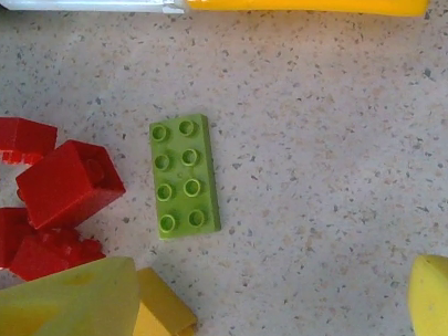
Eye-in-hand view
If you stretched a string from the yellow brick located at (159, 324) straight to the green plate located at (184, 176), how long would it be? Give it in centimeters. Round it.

My estimate is 7 centimeters.

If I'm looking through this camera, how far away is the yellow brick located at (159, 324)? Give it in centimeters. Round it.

I'd estimate 20 centimeters.

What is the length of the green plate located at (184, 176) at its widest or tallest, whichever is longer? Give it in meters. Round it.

It's 0.06 meters long.

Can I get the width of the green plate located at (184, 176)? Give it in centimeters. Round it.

Something like 3 centimeters.

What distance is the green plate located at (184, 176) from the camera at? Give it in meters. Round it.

About 0.23 meters.

